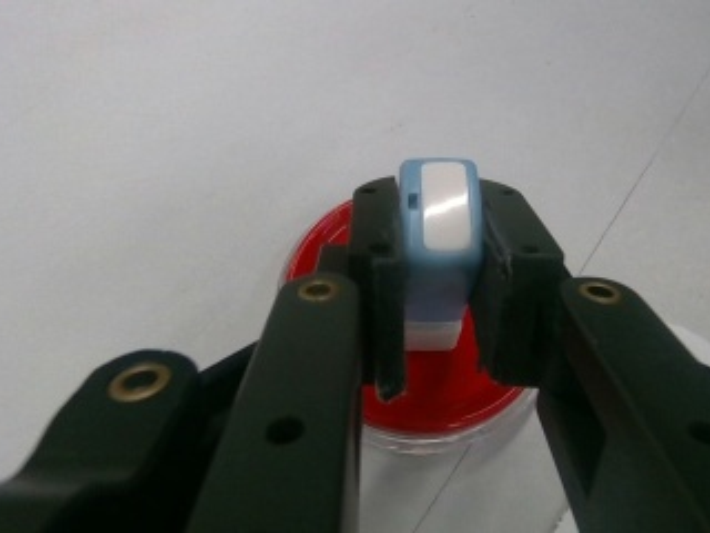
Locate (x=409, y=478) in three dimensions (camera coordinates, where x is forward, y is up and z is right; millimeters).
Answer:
(124, -55, 14)

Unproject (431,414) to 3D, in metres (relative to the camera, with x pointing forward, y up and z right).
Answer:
(0.118, -0.036, 0.019)

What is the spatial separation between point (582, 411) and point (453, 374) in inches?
2.12

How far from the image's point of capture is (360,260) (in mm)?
83

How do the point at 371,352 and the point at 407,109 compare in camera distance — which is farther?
the point at 407,109

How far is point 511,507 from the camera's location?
11.9 centimetres

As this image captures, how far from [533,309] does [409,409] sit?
5.1 centimetres

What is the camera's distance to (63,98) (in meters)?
0.19

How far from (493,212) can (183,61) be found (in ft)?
0.54

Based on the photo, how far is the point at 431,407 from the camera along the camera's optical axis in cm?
11.9

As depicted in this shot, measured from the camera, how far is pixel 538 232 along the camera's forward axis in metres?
0.09

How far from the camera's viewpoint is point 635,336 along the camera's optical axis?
62 millimetres

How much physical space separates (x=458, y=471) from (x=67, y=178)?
15.7cm

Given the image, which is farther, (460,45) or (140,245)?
(460,45)

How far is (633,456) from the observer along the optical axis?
0.05 m

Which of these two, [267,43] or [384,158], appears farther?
[267,43]

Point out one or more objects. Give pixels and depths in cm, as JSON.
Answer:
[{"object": "stamp", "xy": [438, 238], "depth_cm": 9.1}]

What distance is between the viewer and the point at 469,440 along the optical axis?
12.8cm
